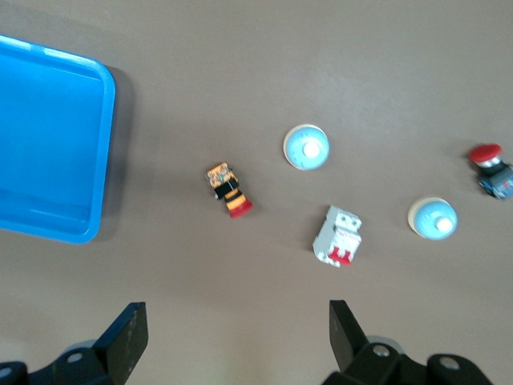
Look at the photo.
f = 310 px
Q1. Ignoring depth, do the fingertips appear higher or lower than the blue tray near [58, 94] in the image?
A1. In the image, the fingertips appear lower than the blue tray near [58, 94].

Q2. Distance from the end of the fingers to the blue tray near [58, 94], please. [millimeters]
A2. Something like 424 mm.

